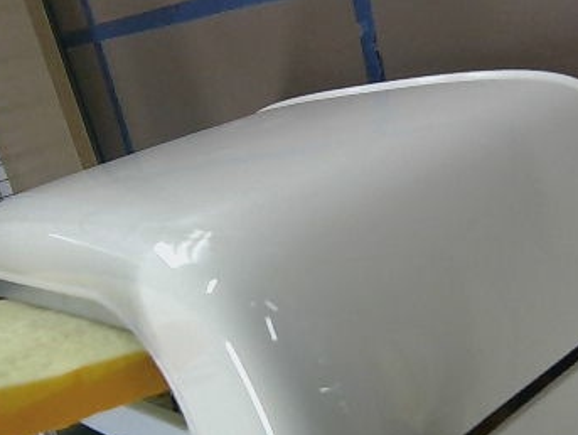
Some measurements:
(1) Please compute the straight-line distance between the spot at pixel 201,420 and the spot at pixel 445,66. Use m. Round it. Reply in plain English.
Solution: The segment joining the spot at pixel 201,420 and the spot at pixel 445,66 has a length of 0.18 m.
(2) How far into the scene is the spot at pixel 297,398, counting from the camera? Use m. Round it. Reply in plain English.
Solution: The spot at pixel 297,398 appears at a camera distance of 0.16 m.
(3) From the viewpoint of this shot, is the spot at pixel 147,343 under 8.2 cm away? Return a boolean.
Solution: false
